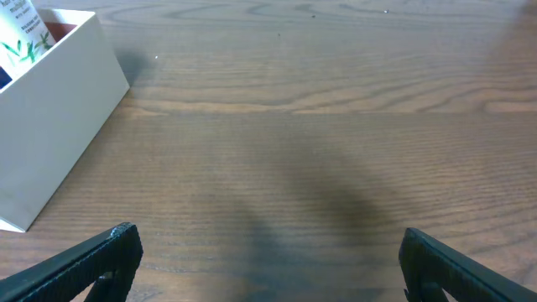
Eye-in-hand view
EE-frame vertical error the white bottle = up: 6.0 centimetres
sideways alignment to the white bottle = left: 21.4 centimetres
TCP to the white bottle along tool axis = 18.6 centimetres
